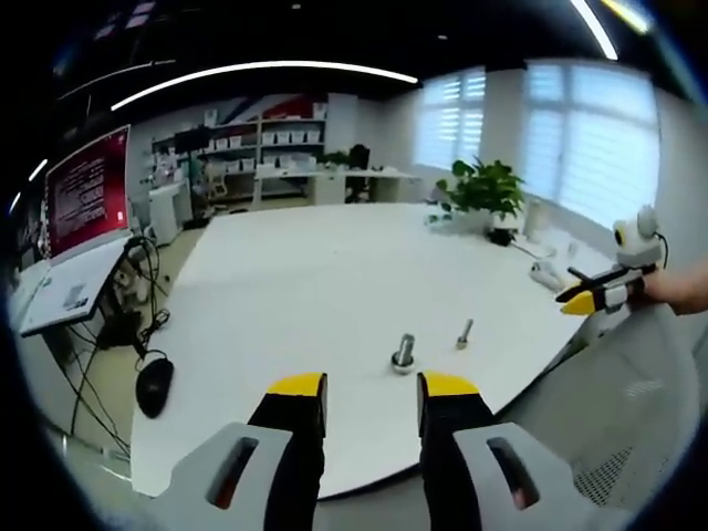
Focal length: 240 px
1. Of the spot at pixel (243, 120) and the spot at pixel (427, 289), which sits deeper in the scene?
the spot at pixel (243, 120)
2. What distance separates the spot at pixel (379, 361) from the camera? [m]
0.36 meters
3. Which of the spot at pixel (446, 173) and the spot at pixel (478, 89) is at the front, depth-wise?
the spot at pixel (478, 89)
